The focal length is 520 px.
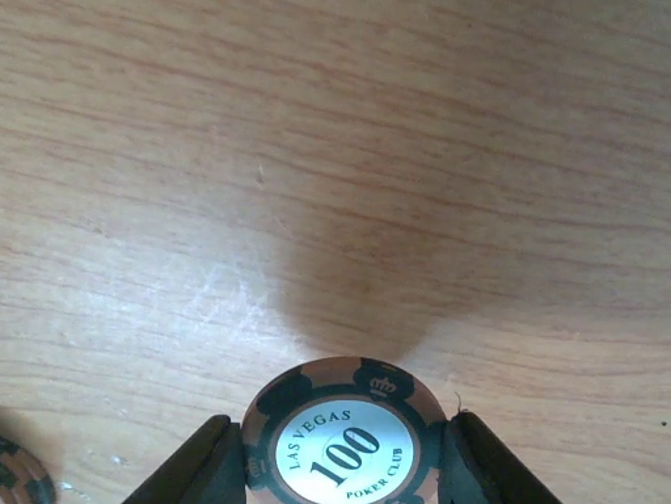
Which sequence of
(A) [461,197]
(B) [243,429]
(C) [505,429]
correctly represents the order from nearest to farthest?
(B) [243,429] → (A) [461,197] → (C) [505,429]

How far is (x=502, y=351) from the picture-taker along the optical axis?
120 mm

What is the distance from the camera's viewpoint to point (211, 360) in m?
0.127

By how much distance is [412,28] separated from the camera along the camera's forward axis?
9.7cm

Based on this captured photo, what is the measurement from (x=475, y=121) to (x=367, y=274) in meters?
0.040

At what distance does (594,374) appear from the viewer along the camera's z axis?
0.396 ft

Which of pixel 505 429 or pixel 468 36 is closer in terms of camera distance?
pixel 468 36

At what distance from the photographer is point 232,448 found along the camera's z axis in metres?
0.078

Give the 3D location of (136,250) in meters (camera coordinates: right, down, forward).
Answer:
(-0.046, 0.000, 0.117)

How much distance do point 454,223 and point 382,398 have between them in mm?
42

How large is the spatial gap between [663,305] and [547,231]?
3.3 centimetres

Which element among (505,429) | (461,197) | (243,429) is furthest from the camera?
(505,429)

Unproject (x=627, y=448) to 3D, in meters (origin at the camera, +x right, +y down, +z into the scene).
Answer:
(0.073, 0.049, 0.128)

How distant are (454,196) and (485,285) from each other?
2.2 cm

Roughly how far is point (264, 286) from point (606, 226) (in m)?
0.076

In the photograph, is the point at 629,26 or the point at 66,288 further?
the point at 66,288

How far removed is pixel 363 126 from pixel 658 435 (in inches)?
4.13

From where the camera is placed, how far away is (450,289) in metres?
0.116

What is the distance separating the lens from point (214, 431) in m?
0.081

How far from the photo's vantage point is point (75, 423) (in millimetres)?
137

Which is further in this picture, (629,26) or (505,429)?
(505,429)

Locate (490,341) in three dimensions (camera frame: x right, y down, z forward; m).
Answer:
(0.036, 0.021, 0.120)

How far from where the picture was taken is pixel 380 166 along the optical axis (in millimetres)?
107
